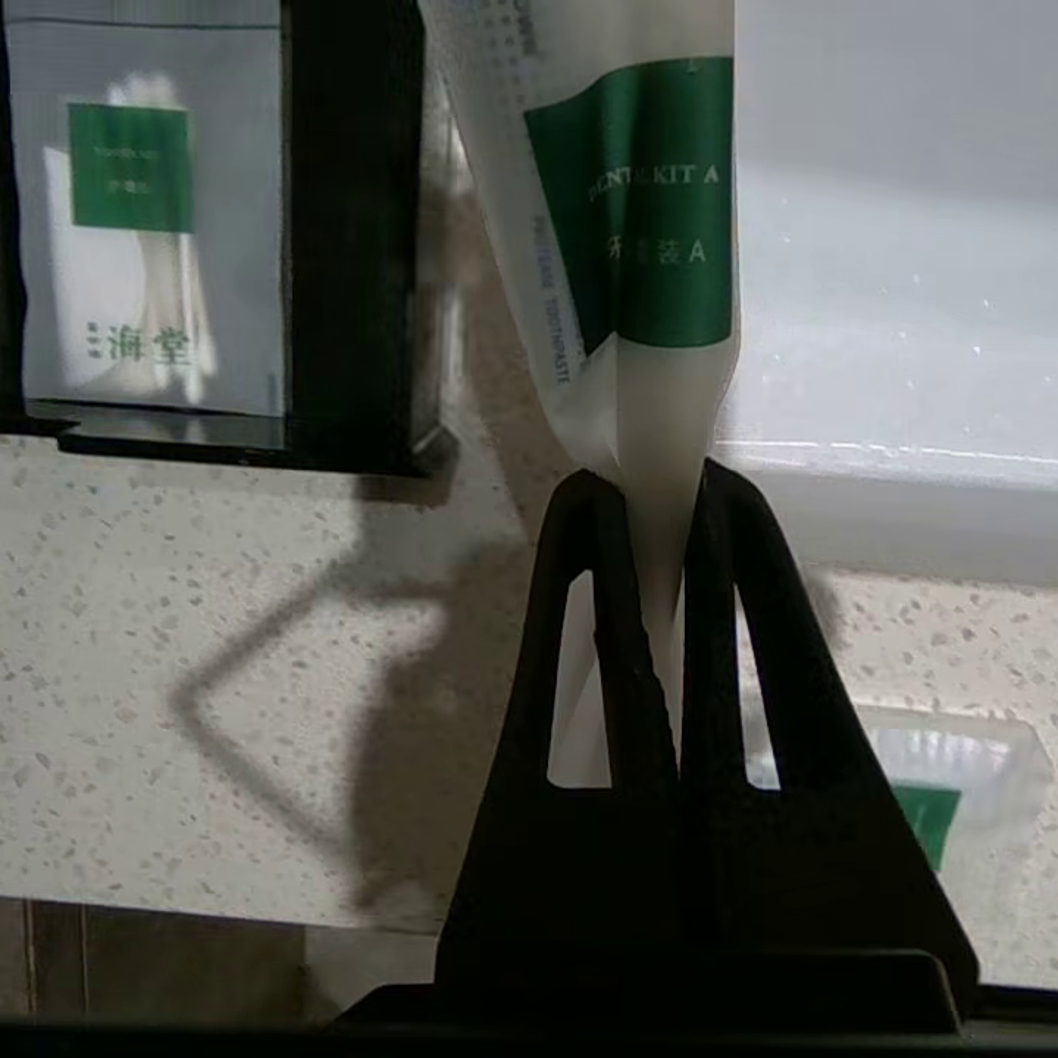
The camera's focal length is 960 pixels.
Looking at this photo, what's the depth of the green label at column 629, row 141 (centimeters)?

I'd estimate 10.8 cm.

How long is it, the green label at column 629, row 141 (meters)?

Estimated 0.030 m.

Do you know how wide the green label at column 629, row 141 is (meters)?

About 0.021 m across.

